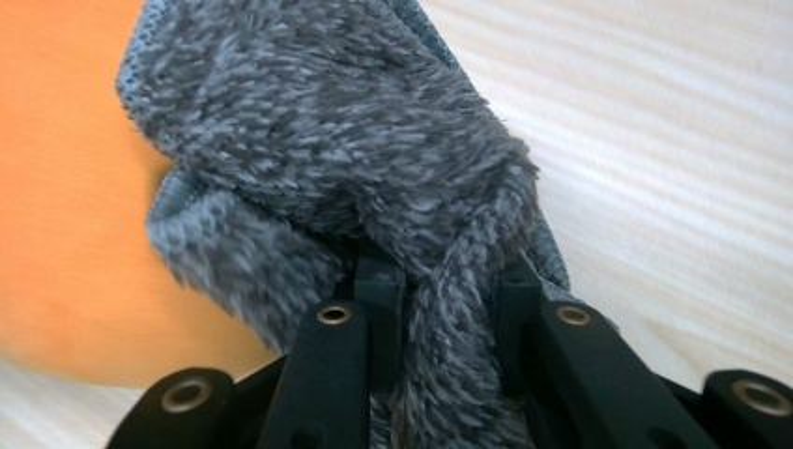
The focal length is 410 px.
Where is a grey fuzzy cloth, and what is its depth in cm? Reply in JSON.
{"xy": [346, 159], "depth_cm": 8.0}
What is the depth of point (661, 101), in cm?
17.6
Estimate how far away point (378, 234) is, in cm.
8.4
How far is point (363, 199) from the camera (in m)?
0.082
